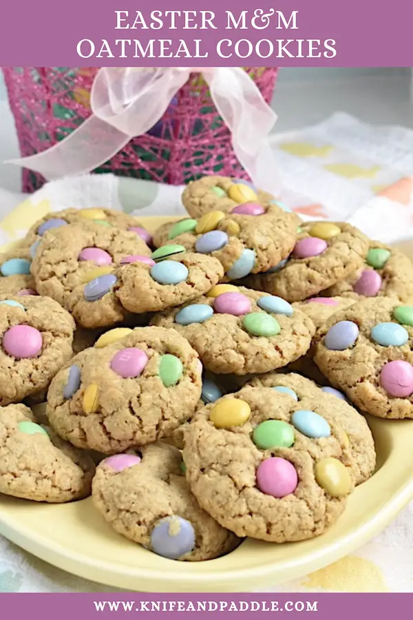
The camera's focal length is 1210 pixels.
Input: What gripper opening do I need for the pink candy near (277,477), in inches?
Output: 0.5 inches, roughly.
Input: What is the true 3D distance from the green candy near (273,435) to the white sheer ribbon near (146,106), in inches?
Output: Just about 9.6 inches.
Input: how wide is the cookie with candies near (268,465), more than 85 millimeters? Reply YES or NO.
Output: NO
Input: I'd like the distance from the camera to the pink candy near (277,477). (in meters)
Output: That's 0.381 meters.
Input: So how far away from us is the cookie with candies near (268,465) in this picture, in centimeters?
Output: The cookie with candies near (268,465) sits about 38.3 centimeters away.
